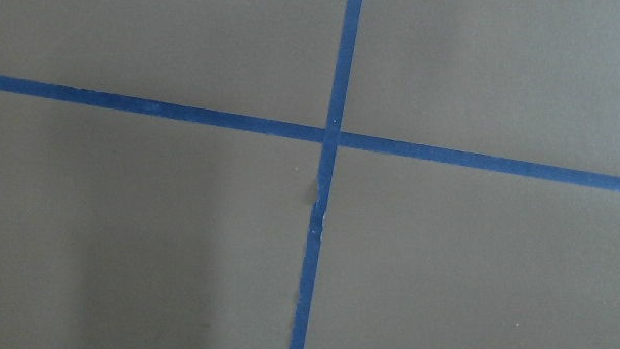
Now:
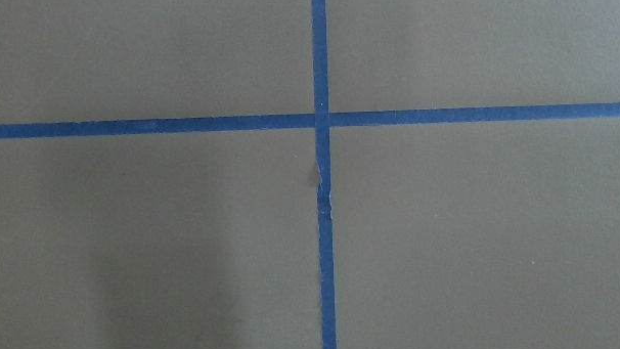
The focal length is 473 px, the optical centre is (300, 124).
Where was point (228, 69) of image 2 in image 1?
[245, 65]
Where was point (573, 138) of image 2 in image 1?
[583, 207]
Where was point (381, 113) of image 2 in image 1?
[393, 142]
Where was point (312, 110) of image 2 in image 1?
[323, 124]
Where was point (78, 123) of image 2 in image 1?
[77, 89]
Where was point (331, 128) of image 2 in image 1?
[340, 147]
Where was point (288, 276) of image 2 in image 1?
[263, 291]
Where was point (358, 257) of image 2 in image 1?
[340, 285]
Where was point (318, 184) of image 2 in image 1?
[314, 203]
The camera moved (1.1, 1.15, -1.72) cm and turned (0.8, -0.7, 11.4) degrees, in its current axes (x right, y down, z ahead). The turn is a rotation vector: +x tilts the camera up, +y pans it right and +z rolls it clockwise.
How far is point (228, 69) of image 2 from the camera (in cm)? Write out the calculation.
In image 1: (245, 65)
Lens distortion: small
Without the rotation = (245, 65) rotated by (-0.8, 0.7, -11.4) degrees = (241, 83)
Disparity in y = 83 - 69 = 14 px
Pixels from centre = 83 - 124 = -41 px
Depth = (focal length · move down - pixels from centre · move ahead) / disparity = (473 · 1.15 - (-41) · (-1.72)) / 14 = (543.95 - 70.52) / 14 = 473.43 / 14 = 33.8 cm
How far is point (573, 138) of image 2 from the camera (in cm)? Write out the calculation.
In image 1: (583, 207)
Lens distortion: small
Without the rotation = (583, 207) rotated by (-0.8, 0.7, -11.4) degrees = (603, 156)
Disparity in x = 603 - 573 = 30 px
Pixels from centre = 603 - 300 = 303 px
Depth = (focal length · move right - pixels from centre · move ahead) / disparity = (473 · 1.1 - 303 · (-1.72)) / 30 = (520.3 - (-521.16)) / 30 = 1041.46 / 30 = 34.7 cm
